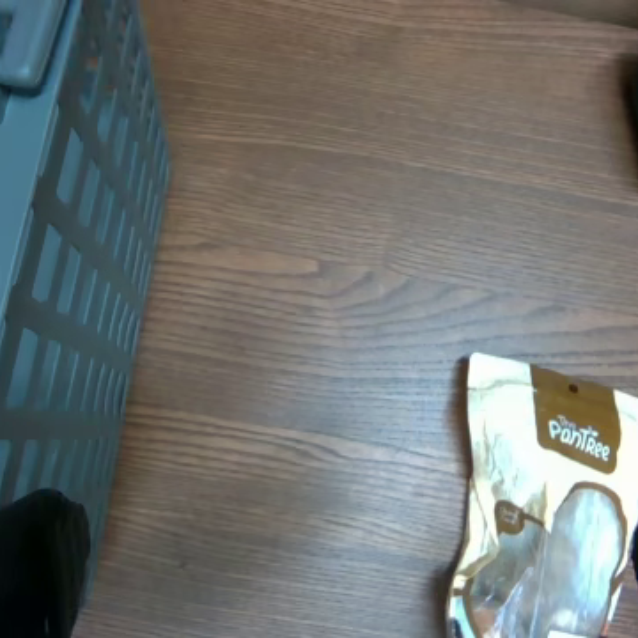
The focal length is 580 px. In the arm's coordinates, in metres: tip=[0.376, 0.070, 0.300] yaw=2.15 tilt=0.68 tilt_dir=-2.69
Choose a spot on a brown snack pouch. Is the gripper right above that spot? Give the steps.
Brown snack pouch: pixel (567, 435)
Spot straight below the gripper: (307, 468)
Gap right in the image: about 0.166 m
Gap up in the image: about 0.022 m
Image right, in the arm's axes = (cos(yaw), sin(yaw)) = (cos(2.15), sin(2.15)) = (-0.547, 0.837)
Image up, in the arm's axes = (-sin(yaw), cos(yaw)) = (-0.837, -0.547)
Move = gap right * image right + gap up * image up = 0.166 * (-0.547, 0.837) + 0.022 * (-0.837, -0.547) = (-0.109, 0.127) m
Target = tip + move = (0.376, 0.070) + (-0.109, 0.127) = (0.267, 0.197) m
Length of the move = sqrt((-0.109)^2 + 0.127^2) = 0.167 m
Lined up (within 0.02 m)? 0.167 >= 0.02, so no
